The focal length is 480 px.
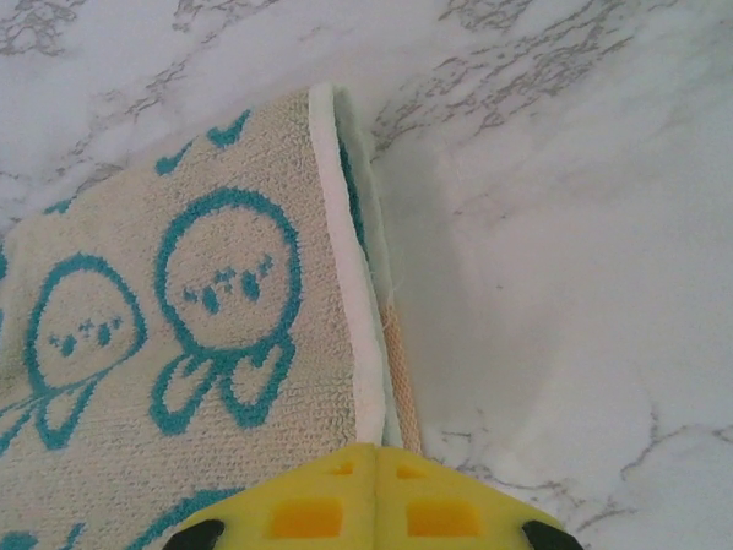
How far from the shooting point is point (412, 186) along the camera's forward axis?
13.4cm

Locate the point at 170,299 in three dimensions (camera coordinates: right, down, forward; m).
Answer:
(-0.059, 0.007, 0.146)

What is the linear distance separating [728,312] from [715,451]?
3.1 cm

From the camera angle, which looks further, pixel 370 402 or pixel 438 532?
pixel 370 402

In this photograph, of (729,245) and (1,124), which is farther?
(1,124)

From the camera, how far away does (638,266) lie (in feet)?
0.367

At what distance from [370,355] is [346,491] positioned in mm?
41

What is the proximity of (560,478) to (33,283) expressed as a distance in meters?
0.189

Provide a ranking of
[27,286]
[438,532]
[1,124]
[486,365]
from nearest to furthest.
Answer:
[438,532]
[486,365]
[27,286]
[1,124]

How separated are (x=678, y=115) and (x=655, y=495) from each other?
0.289ft

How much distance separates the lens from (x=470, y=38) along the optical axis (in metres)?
0.128

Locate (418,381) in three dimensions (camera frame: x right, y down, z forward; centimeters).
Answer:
(1.5, 3.0, 13.4)

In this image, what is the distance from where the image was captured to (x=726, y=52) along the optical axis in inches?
4.12

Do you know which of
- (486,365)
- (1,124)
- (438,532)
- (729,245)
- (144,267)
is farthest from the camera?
(1,124)

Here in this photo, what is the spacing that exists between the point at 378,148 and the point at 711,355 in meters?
0.097

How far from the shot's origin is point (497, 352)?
12.5cm

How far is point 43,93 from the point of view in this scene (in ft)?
0.651

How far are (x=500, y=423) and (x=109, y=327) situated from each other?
0.127m

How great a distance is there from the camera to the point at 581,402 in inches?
4.60

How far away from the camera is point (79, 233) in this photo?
16.7 centimetres

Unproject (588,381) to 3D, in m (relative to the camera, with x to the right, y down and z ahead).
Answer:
(0.054, 0.026, 0.116)

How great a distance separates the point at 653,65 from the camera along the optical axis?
0.110m

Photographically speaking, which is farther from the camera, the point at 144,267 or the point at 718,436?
the point at 144,267
